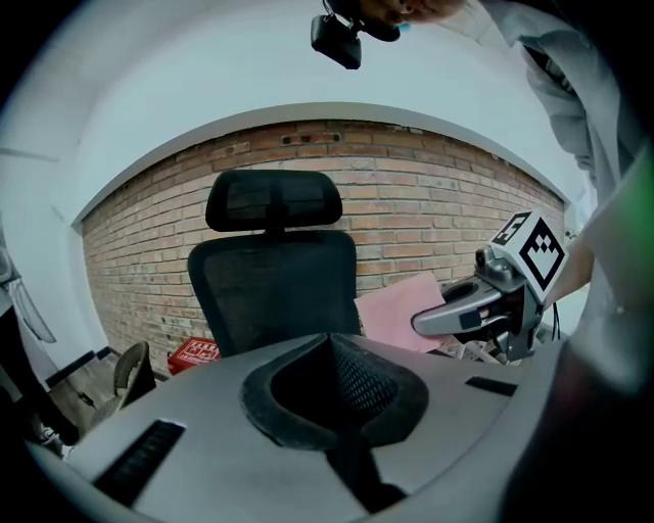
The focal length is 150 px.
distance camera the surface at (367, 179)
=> 56.4 cm
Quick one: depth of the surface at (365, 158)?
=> 55.2 cm
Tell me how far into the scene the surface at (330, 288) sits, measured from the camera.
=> 50.8 cm
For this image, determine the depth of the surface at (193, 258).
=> 35.0 cm
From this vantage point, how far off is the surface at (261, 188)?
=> 37.9 cm
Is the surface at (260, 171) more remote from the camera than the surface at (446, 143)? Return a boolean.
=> False
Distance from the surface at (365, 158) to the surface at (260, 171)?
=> 41.3 cm
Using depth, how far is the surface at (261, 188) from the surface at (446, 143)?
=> 88.7 cm
